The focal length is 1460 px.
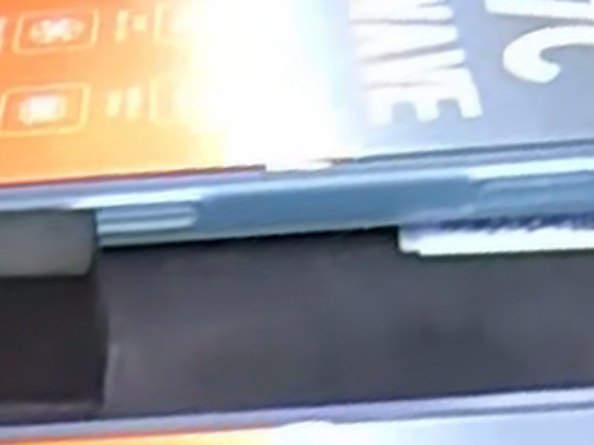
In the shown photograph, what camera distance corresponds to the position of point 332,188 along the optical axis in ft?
0.713

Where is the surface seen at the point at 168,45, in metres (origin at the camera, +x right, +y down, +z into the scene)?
(-0.022, -0.031, 0.252)

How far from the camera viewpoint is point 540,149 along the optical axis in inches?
8.55

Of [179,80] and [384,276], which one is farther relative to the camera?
[179,80]

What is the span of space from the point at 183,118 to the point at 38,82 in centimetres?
2.6

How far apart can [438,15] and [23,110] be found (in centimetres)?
7.4

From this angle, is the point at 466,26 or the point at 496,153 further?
the point at 466,26

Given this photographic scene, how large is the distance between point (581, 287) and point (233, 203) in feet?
0.173

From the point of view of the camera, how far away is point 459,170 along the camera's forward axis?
0.716 feet

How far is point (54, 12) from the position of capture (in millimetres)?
263

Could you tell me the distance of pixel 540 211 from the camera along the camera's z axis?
222 millimetres

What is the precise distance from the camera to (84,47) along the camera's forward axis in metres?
0.252

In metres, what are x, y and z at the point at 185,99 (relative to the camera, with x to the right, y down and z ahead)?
(-0.018, -0.020, 0.239)

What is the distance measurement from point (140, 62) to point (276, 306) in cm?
5.6

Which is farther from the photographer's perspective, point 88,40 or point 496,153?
point 88,40

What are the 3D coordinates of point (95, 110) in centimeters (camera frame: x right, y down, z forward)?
(-3.2, -1.8, 23.3)

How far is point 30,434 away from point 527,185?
86 millimetres

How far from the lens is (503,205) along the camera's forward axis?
0.220m

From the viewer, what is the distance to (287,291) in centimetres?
21.6

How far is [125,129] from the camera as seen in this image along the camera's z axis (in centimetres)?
23.1

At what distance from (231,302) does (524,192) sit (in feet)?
0.153
